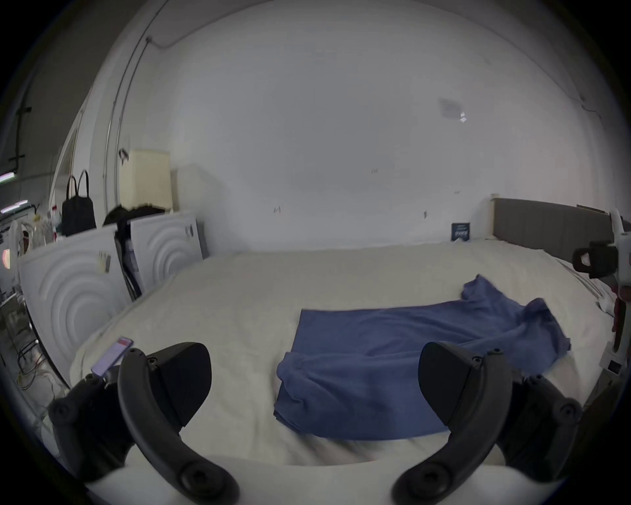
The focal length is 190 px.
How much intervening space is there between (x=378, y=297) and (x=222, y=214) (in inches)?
48.93

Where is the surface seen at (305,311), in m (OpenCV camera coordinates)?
(-0.031, 0.175, 0.545)

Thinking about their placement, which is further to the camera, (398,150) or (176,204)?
(176,204)

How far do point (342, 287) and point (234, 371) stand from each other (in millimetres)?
480

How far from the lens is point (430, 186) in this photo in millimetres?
1059

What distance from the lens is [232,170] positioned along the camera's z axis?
1.212 metres

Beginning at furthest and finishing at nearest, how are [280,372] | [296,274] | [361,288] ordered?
[296,274]
[361,288]
[280,372]

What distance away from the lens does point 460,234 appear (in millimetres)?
1090

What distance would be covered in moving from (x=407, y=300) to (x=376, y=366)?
304 mm

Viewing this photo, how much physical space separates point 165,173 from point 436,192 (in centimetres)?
198.4

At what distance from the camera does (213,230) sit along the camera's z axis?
1.332 metres

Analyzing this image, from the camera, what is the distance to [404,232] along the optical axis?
3.767 feet

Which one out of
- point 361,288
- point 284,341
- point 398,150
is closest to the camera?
point 284,341

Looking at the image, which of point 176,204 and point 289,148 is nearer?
point 289,148

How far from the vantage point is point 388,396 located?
230mm

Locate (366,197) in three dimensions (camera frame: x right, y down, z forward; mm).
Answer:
(323, -357, 1138)

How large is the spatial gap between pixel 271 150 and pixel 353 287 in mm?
1055

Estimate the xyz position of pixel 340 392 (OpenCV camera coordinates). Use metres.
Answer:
(0.041, 0.234, 0.255)

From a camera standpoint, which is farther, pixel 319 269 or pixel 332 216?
pixel 332 216

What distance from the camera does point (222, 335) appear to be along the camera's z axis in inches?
17.28

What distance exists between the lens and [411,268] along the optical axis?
0.785 metres

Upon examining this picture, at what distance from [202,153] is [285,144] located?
0.729 m

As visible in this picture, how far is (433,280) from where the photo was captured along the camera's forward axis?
2.101 feet
